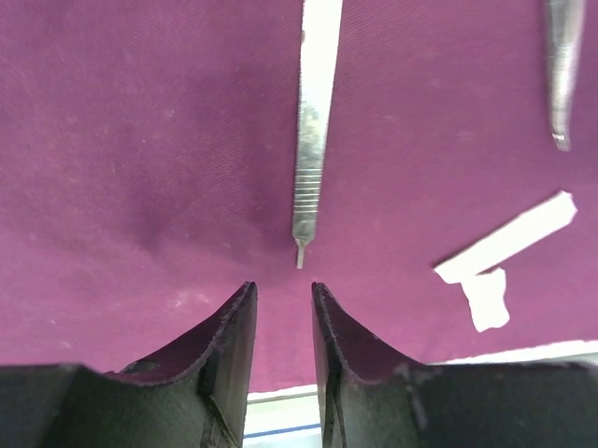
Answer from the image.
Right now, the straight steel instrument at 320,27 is nine centimetres from the gripper tips.
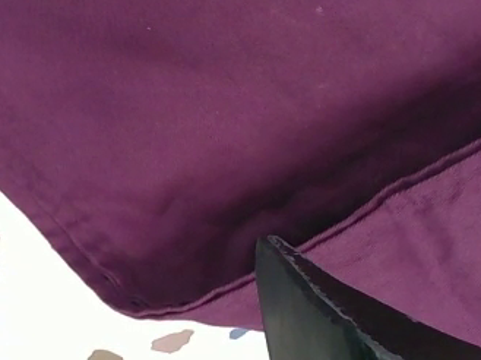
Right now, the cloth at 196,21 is eight centimetres from the gripper tips.
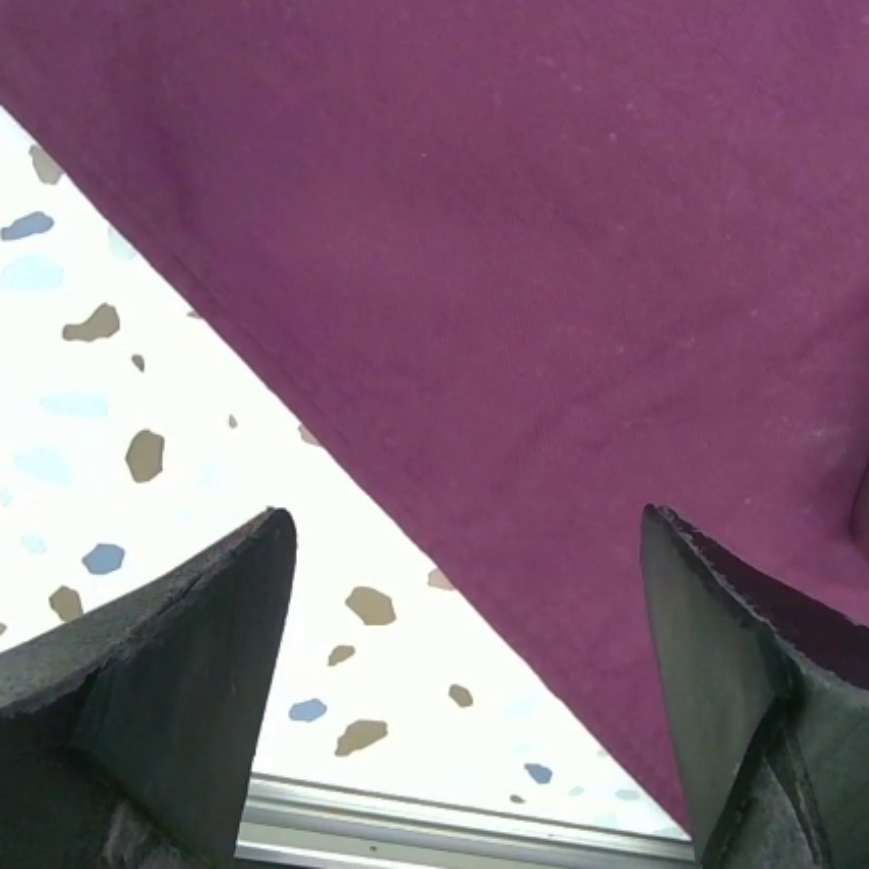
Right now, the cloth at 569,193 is thirteen centimetres from the gripper tips.
